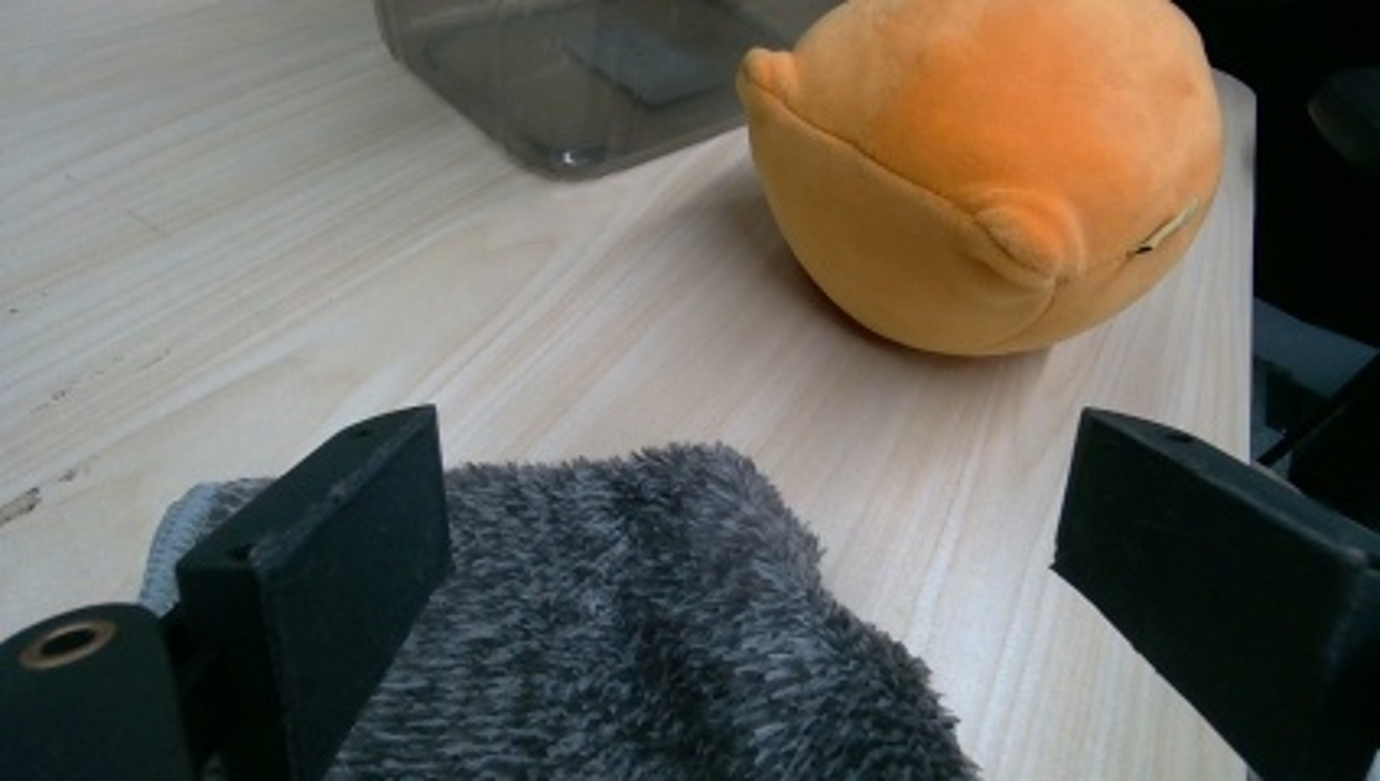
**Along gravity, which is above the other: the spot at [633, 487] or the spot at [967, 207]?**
The spot at [967, 207] is higher.

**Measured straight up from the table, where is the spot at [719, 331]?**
It's 0.000 m up.

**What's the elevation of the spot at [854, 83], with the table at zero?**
Its height is 0.076 m.

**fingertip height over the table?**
I'd estimate 0.069 m.

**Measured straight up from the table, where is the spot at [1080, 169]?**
Its height is 0.081 m.

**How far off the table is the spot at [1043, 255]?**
Its height is 0.068 m.

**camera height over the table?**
It's 0.158 m up.

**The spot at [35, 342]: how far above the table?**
Its height is 0.000 m.

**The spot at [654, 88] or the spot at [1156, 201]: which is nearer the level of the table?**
It's the spot at [654, 88].

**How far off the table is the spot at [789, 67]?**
It's 0.068 m up.

